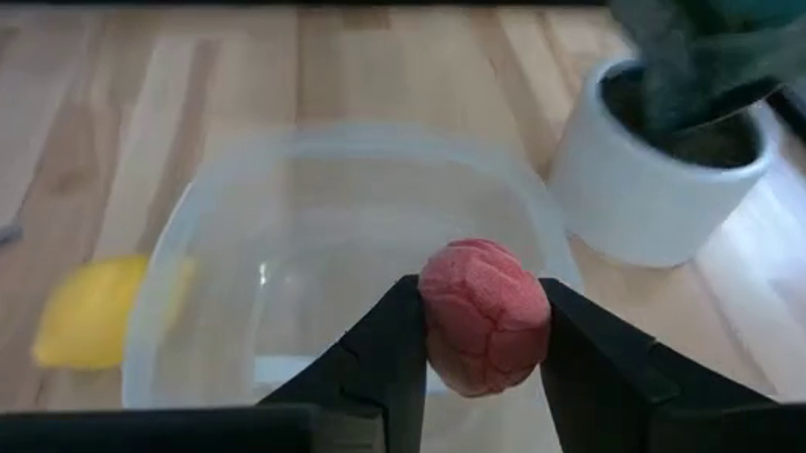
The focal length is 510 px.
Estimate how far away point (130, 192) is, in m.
0.27
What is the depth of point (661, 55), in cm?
20.6
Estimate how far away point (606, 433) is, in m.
0.07
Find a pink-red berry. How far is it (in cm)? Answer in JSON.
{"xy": [485, 316], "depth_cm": 8.6}
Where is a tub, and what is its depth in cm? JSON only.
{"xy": [214, 230], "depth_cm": 22.2}
